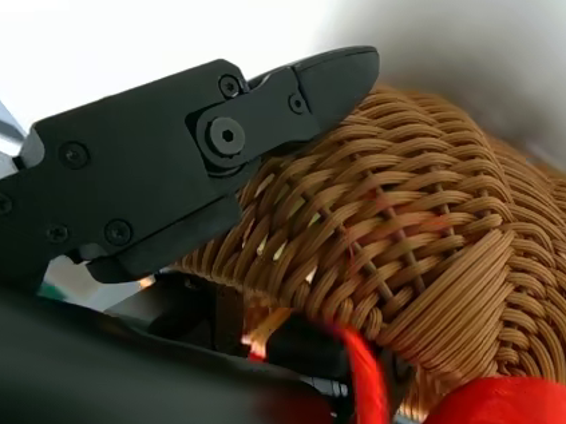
range offset the surface at (291, 269) behind the surface at (55, 137) = 1.4 inches
real distance the surface at (291, 269) to the surface at (432, 352) = 1.3 inches
the surface at (158, 34) camera depth = 10.9 inches
the surface at (52, 134) range from camera = 2.8 inches
